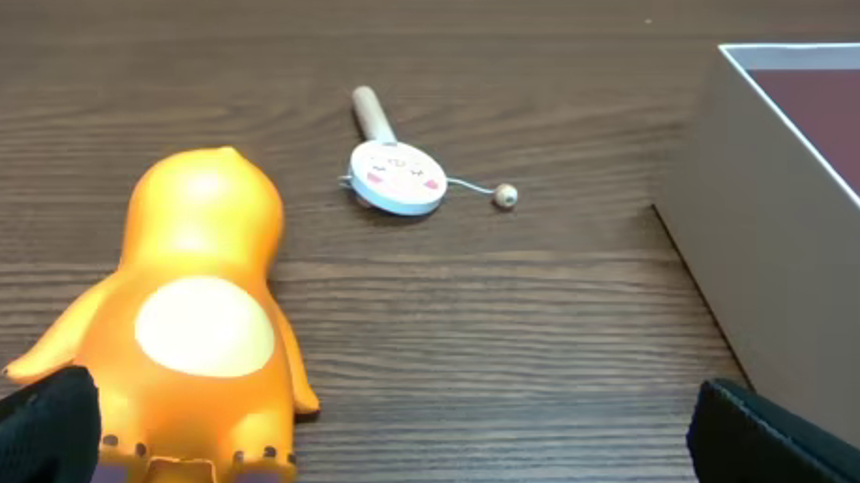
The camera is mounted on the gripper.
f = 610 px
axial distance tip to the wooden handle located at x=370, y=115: 0.254 meters
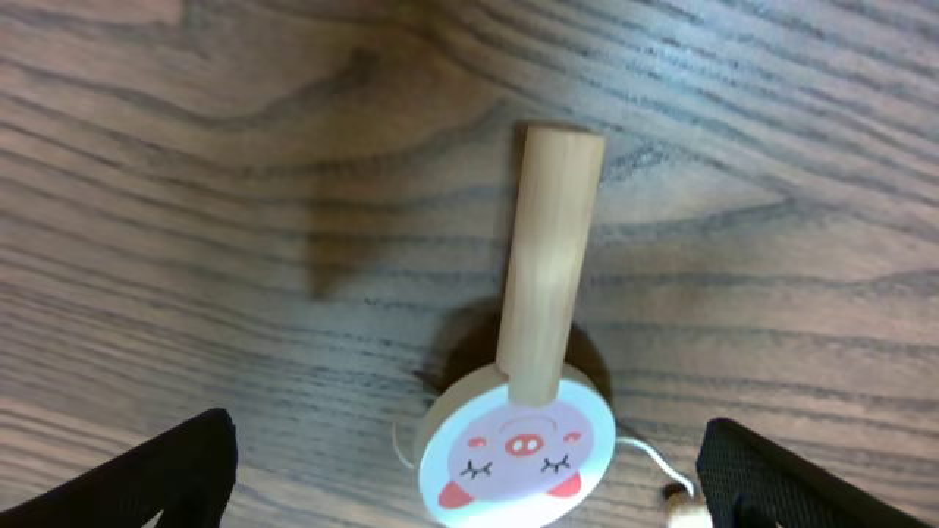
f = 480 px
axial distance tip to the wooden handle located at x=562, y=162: 0.022 meters
